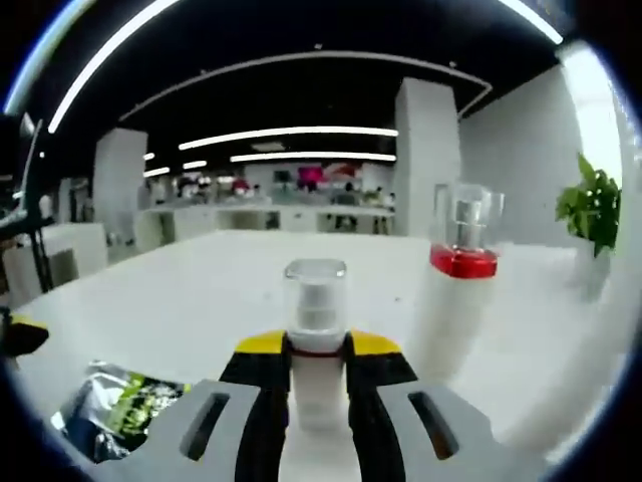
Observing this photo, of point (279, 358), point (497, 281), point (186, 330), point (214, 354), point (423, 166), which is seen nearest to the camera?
point (279, 358)

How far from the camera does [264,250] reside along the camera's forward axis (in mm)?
581

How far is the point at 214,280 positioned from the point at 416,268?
1.421ft

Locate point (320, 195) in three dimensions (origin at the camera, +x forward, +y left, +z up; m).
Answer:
(4.498, -0.026, 0.949)

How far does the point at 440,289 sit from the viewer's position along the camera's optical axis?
0.098 metres

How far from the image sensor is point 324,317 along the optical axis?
8.8 cm

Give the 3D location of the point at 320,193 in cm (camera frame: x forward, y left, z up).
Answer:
(451.1, -2.6, 99.6)

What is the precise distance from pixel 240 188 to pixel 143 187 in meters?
2.137

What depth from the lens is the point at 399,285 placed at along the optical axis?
363 millimetres

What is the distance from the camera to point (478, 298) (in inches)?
3.34

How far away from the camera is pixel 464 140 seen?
9.290ft

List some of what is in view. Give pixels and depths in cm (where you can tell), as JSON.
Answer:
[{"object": "sachet", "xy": [118, 407]}, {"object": "white pump bottle", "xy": [314, 326], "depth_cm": 8.9}, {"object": "tall white container", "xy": [321, 387], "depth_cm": 9.2}, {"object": "red collar", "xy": [463, 264], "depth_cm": 8.9}, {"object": "potted plant", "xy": [592, 206]}]

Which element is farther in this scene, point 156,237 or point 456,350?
point 156,237

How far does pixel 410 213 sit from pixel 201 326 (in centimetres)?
248.4

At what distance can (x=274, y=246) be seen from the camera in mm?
632

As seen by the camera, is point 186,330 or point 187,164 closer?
point 186,330

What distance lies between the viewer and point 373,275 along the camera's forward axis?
16.42 inches

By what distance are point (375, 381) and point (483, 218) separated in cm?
9.3
